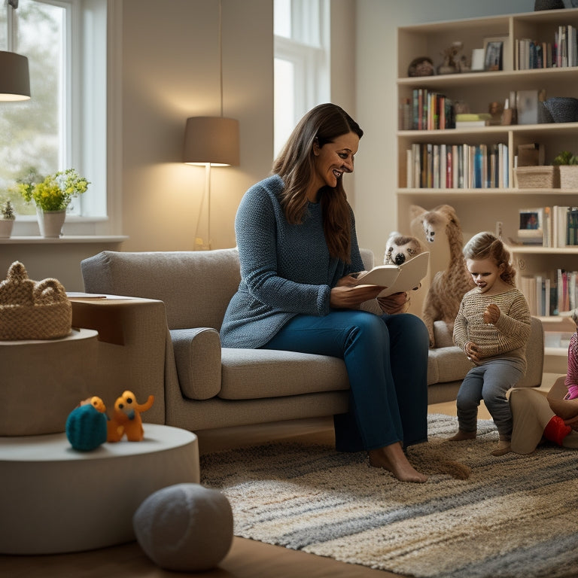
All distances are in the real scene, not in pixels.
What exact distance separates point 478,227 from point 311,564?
403cm

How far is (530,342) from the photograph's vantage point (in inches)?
148

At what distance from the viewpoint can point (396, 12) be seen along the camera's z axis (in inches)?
233

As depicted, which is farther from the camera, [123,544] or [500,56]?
[500,56]

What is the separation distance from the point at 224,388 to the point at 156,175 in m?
2.04

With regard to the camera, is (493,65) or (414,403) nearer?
(414,403)

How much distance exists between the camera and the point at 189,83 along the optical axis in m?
4.74

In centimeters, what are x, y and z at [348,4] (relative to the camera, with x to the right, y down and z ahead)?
(38, -179, 600)

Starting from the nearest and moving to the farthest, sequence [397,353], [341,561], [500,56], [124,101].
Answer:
[341,561], [397,353], [124,101], [500,56]

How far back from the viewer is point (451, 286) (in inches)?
171

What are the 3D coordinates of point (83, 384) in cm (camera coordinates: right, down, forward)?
(-52, 24, 240)

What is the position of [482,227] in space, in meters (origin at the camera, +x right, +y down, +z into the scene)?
(1.17, -0.37, 5.79)

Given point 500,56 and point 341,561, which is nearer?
point 341,561

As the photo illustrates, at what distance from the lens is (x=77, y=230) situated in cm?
424

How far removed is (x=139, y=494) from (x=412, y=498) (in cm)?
81

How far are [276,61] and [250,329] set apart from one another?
3.05 meters

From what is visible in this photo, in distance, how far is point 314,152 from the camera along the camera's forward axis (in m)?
3.10

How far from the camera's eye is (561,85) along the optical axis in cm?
547

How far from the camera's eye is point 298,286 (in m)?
2.97

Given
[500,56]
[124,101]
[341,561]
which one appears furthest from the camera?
[500,56]

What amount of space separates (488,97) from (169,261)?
307cm

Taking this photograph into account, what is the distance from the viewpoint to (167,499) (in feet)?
6.54

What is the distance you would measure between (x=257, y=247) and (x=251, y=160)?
2206 mm
